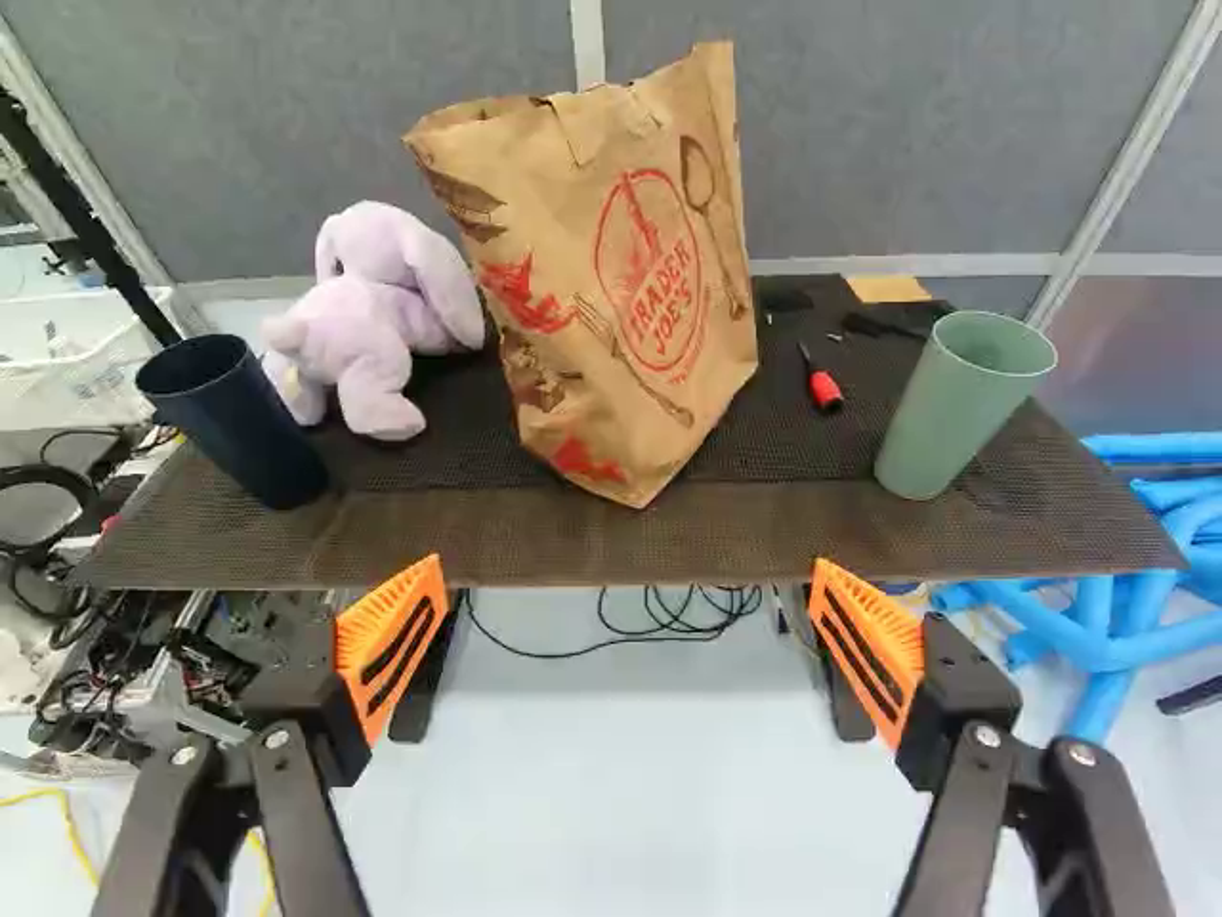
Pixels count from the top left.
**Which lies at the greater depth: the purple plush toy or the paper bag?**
It's the purple plush toy.

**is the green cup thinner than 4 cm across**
No.

